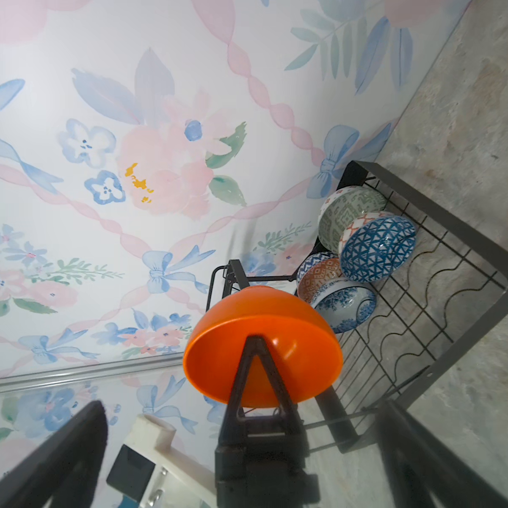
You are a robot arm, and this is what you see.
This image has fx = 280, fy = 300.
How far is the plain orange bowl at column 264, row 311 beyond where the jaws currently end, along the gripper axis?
0.081 m

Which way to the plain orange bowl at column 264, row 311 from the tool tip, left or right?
right

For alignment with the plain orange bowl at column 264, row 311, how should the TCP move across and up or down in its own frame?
right: 0.016 m / down: 0.021 m

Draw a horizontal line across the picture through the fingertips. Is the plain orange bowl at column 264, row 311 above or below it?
above

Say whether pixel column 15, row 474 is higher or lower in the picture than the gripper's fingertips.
lower

